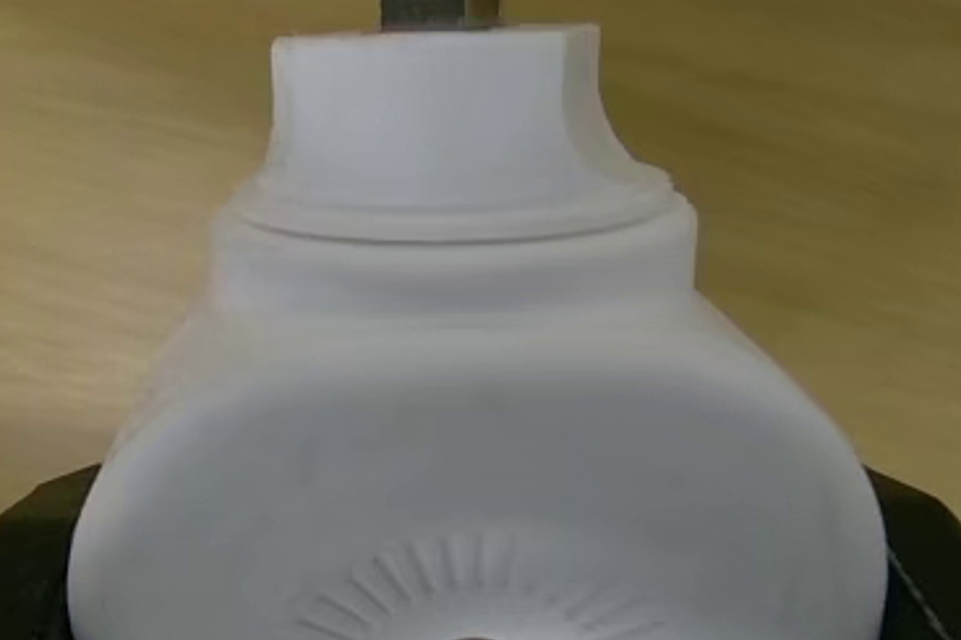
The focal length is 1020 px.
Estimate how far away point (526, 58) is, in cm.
6.4
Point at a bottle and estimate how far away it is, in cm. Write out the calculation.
Location: (476, 568)
Endpoints: (193, 315), (881, 599)
Size in pixels = sqrt((881 - 193)^2 + (599 - 315)^2) = 744 px
Real size ≈ 5.4 cm
Depth = focal length * real size / size in pixels = 1020 * 5.4 / 744 = 7.4 cm
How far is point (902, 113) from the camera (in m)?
0.104
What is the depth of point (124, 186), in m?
0.115
